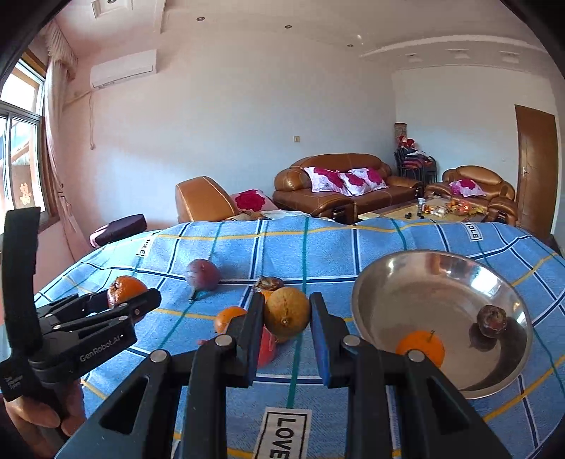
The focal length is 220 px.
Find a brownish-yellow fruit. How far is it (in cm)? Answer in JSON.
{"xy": [287, 306], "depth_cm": 10.7}
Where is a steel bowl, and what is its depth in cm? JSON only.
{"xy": [406, 292], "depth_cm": 25.2}
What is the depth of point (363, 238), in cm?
31.6
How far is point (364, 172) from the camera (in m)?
2.731
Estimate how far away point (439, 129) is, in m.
2.814
